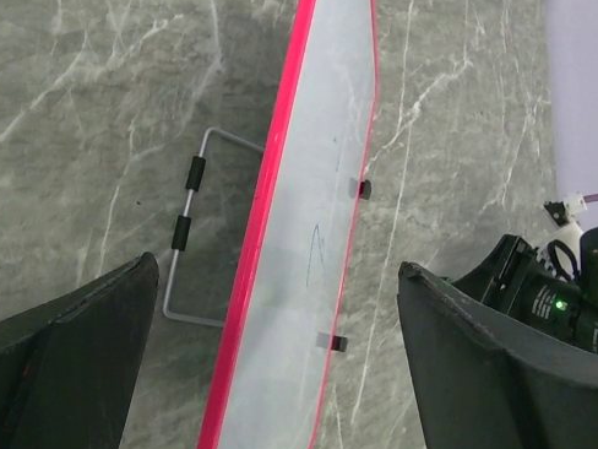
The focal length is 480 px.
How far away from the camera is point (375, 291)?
0.501 m

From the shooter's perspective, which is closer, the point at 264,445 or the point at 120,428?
the point at 120,428

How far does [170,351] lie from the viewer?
0.359 m

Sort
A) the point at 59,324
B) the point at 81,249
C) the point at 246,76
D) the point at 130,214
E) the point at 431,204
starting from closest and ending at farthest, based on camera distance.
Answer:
the point at 59,324 < the point at 81,249 < the point at 130,214 < the point at 246,76 < the point at 431,204

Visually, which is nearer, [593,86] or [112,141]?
[112,141]

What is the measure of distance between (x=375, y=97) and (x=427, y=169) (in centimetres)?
12.9

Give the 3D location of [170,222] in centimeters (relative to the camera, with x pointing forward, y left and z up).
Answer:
(36.3, 9.7, 0.1)

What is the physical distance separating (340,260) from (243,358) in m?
0.233

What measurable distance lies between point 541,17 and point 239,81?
62.2 centimetres

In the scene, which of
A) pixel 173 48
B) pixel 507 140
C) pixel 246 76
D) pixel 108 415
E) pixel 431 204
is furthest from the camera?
pixel 507 140

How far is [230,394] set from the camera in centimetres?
17.0

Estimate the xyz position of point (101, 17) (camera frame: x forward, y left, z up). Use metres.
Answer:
(0.335, 0.141, 0.147)

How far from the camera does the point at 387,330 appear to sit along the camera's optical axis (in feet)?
1.678

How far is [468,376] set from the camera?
89 mm

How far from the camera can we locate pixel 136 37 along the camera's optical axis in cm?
35.1

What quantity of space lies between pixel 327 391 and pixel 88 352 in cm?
38.4

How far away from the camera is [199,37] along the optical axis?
383 millimetres

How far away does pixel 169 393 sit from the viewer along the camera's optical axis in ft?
1.174

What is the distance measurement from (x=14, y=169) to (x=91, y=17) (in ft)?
0.395

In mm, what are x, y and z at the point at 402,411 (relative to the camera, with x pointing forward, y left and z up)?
(522, -112, -202)

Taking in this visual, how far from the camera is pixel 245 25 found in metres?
0.412

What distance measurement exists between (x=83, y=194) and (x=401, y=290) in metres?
0.254

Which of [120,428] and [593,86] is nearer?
[120,428]
